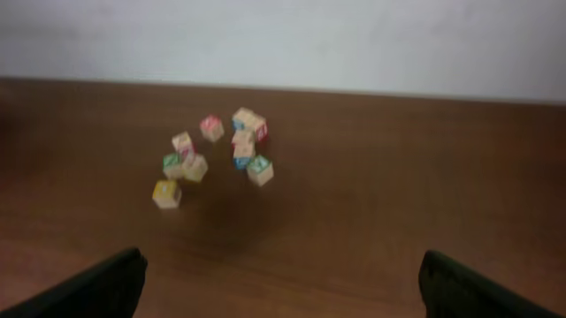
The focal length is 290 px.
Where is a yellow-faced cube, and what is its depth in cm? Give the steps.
Position in the image: (168, 190)
Edges: (167, 180), (167, 208)
Apparent size = 208 - 180 = 28 px
Physical size ≈ 4.3 cm
Depth = focal length * physical size / apparent size = 290 * 4.3 / 28 = 44.5 cm
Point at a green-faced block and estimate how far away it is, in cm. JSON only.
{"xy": [172, 159], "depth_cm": 48.4}
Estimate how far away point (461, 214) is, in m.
0.398
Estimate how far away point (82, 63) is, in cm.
72.1
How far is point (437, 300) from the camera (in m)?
0.084
